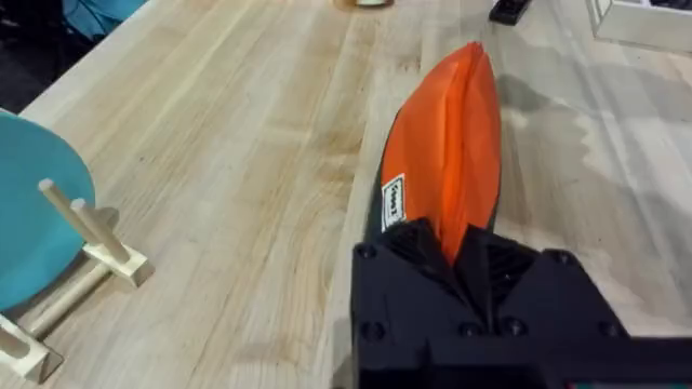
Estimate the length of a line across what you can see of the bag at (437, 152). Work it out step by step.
Actual size ≈ 6.3 cm
Edge pixels: (384, 152), (500, 152)
Size in the image = 500 - 384 = 116 px
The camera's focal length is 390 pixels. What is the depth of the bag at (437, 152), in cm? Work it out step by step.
Distance = focal length * actual size / size in the image = 390 * 6.3 / 116 = 21.2 cm
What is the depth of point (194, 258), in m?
0.267
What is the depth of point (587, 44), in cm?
47.5
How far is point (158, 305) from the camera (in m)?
0.245
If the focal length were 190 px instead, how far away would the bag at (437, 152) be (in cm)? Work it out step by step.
Distance = focal length * actual size / size in the image = 190 * 6.3 / 116 = 10.3 cm
